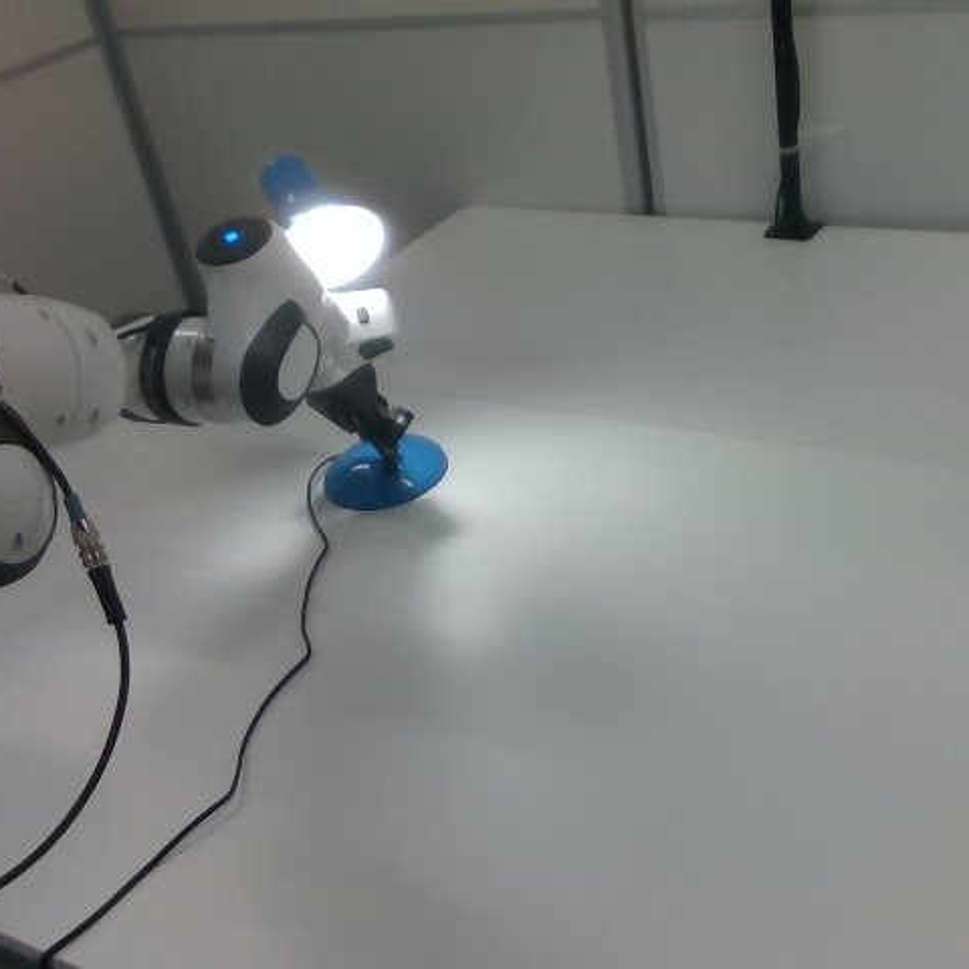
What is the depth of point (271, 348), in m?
1.053
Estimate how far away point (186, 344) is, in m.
1.059
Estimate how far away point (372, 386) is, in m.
1.245
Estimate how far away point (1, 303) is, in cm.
80.2
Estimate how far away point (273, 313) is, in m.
1.069
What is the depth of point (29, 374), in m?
0.788
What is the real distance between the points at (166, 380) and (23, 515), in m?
0.383
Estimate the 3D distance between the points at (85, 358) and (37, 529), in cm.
16.8
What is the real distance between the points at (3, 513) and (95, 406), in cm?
17.6
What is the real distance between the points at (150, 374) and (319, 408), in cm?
20.1
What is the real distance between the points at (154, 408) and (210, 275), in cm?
13.0
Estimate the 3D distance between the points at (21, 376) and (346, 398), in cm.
45.3
